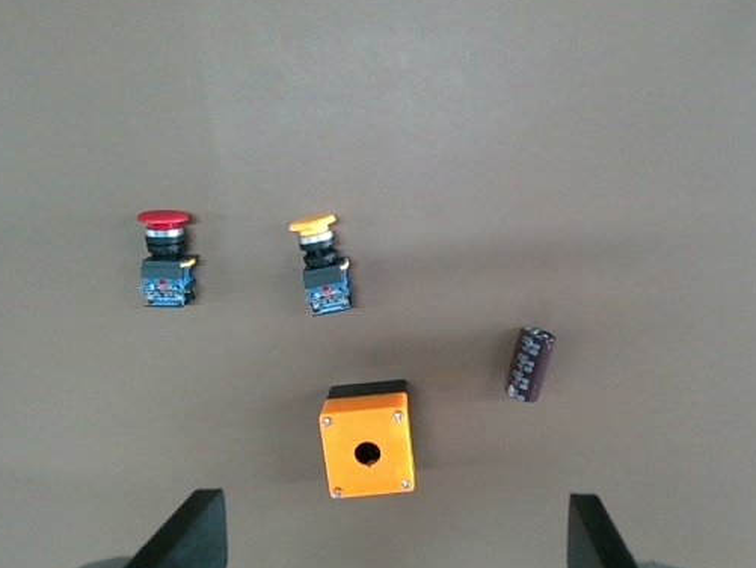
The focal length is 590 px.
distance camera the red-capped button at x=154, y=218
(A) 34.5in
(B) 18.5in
B
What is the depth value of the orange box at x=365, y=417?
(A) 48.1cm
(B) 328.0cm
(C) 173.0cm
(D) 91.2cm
A
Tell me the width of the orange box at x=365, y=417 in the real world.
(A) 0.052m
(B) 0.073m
B
